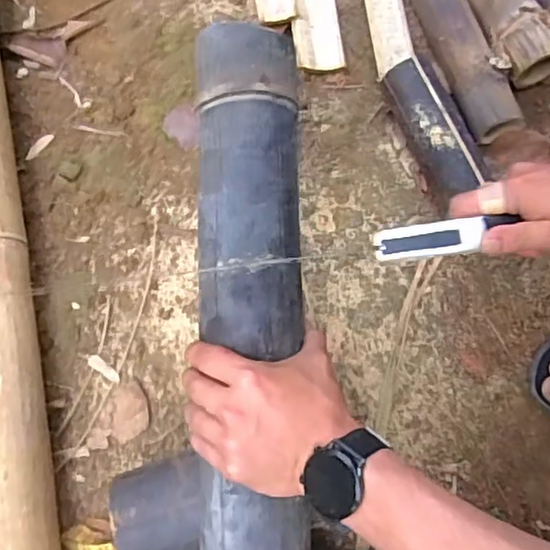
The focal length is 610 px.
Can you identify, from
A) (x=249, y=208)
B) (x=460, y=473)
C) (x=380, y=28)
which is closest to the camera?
(x=249, y=208)

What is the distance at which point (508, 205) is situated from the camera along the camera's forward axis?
0.42 metres

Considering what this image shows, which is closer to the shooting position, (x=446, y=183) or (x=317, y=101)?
(x=446, y=183)

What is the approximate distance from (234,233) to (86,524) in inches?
13.96

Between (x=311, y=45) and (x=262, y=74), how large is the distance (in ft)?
0.91

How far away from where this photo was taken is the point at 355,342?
627mm

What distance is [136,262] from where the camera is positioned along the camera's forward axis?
68.7 centimetres

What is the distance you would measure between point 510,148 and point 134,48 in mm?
460

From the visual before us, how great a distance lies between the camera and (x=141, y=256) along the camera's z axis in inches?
27.10

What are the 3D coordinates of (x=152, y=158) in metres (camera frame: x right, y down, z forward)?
(-0.137, -0.133, 0.702)

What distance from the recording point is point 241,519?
43.6cm

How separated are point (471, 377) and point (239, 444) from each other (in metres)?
0.31

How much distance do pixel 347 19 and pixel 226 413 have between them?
0.55m

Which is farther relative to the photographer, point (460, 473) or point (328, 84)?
point (328, 84)

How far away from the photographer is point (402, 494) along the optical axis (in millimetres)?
370

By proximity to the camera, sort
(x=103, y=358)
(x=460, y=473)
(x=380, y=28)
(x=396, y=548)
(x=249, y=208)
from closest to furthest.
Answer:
1. (x=396, y=548)
2. (x=249, y=208)
3. (x=460, y=473)
4. (x=103, y=358)
5. (x=380, y=28)

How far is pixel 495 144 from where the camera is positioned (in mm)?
664

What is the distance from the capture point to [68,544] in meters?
0.62

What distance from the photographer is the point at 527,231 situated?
409 mm

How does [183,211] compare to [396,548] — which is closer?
[396,548]

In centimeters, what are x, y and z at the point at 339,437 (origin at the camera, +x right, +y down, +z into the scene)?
(4.4, 10.8, 40.5)

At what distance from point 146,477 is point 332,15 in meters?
0.55

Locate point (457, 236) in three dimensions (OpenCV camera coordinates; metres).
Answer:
(0.127, -0.027, 0.411)
